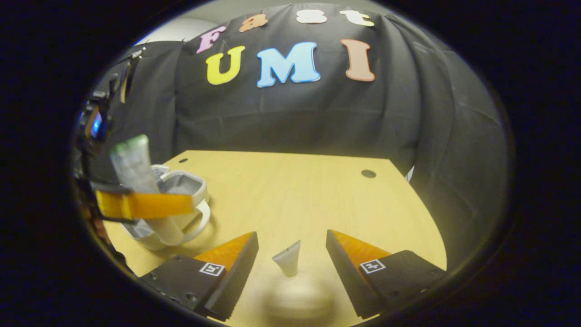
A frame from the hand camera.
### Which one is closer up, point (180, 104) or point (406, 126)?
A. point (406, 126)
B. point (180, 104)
A.

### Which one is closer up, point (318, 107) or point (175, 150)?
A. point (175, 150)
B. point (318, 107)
B.

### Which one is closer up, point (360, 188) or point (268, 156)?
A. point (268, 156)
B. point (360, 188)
B.

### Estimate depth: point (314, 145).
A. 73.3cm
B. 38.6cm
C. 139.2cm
A.

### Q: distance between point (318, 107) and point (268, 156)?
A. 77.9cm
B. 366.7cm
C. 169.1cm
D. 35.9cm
D.

